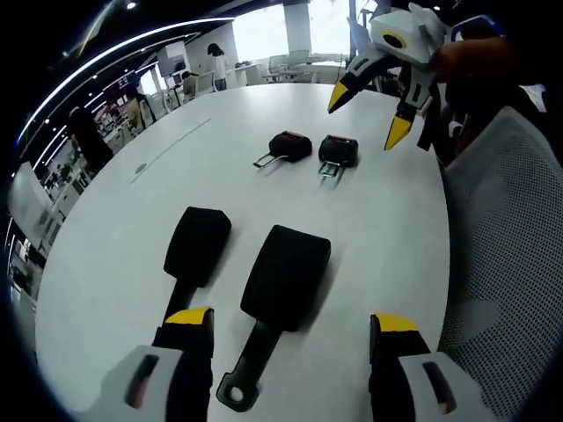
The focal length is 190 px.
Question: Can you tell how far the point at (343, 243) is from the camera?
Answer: That's 17.7 centimetres.

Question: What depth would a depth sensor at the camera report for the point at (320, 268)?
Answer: Roughly 13.3 centimetres.

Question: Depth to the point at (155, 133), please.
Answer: Approximately 47.3 centimetres.

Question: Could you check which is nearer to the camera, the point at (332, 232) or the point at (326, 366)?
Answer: The point at (326, 366) is closer to the camera.

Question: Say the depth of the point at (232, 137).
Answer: 32.6 centimetres, roughly.

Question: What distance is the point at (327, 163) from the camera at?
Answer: It's roughly 24.4 centimetres from the lens.

